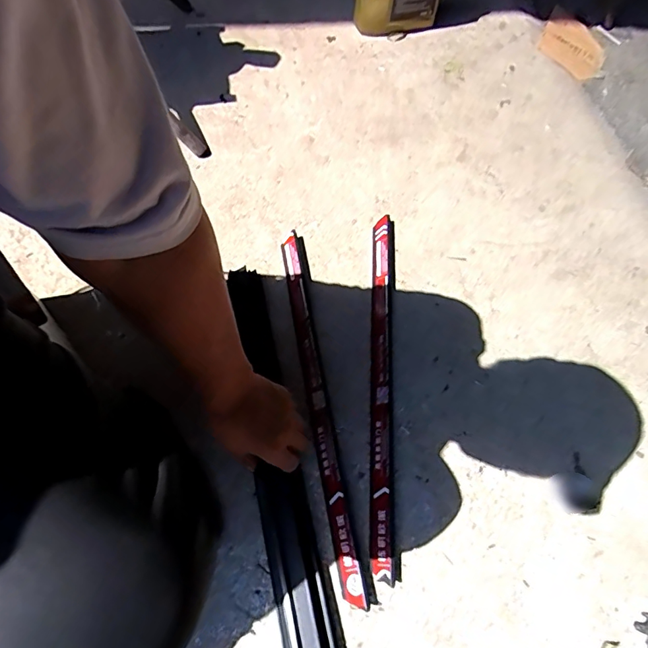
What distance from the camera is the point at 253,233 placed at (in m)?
0.785

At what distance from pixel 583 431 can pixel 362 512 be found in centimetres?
35.1

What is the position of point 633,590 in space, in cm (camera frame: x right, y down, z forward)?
(39.2, 33.7, 57.3)

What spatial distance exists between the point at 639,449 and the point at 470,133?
2.152 feet

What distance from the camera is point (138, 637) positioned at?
164 mm

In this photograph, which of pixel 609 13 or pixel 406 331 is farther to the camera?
pixel 609 13

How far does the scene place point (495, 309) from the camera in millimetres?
759

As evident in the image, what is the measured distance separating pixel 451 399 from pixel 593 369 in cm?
24.0

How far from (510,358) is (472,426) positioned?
0.137m

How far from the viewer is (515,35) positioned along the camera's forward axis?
114.1 centimetres

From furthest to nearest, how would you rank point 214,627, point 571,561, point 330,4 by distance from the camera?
point 330,4 > point 571,561 > point 214,627

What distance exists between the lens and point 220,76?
1.027 m

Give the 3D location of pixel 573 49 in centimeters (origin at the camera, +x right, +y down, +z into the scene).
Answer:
(68.2, -75.0, 123.6)

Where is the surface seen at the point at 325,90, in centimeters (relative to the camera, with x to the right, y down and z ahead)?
(0.4, -53.0, 102.6)

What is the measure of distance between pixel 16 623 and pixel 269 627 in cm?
46.0

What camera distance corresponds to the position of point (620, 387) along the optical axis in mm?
701

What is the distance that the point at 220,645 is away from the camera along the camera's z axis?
0.518 meters

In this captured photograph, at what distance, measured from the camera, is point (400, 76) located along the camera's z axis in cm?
103.6

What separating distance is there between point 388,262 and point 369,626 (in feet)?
1.719

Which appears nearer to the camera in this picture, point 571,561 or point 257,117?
point 571,561

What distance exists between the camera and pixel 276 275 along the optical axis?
2.495ft

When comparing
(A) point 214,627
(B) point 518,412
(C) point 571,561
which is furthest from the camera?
(B) point 518,412

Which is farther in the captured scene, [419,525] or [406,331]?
[406,331]
